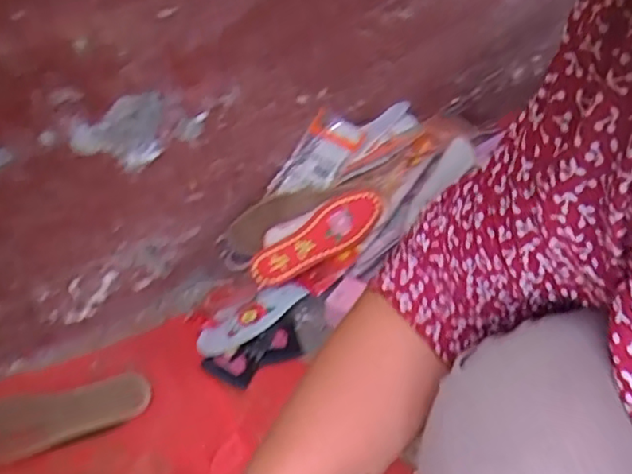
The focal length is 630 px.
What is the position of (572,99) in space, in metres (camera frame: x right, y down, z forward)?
(0.108, -0.058, 0.264)

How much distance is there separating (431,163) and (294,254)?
281 mm

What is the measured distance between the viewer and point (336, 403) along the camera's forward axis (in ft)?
1.256

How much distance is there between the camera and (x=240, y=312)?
0.894 metres

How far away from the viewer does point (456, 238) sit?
0.384m

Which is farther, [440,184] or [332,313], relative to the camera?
[440,184]

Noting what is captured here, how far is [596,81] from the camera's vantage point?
0.834ft

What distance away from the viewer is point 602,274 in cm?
28.3

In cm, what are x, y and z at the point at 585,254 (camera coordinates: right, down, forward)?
(12.3, 0.8, 28.6)

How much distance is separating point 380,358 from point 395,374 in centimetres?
1.3

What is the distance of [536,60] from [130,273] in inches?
34.68

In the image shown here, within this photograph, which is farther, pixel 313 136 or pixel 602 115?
pixel 313 136

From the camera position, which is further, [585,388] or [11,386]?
[11,386]

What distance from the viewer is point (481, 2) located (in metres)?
1.031

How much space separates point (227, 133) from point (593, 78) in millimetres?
659

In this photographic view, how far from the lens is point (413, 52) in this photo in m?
1.000

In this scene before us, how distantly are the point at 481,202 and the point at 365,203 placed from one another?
566 mm

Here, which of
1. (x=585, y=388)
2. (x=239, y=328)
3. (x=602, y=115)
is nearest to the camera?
(x=602, y=115)

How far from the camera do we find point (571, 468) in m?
0.263

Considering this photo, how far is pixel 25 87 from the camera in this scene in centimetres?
67.7

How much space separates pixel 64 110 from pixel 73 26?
97 mm

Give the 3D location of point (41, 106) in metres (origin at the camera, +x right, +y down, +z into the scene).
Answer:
(-0.305, -0.145, 0.697)

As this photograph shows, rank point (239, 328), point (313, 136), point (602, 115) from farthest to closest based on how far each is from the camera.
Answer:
point (313, 136), point (239, 328), point (602, 115)
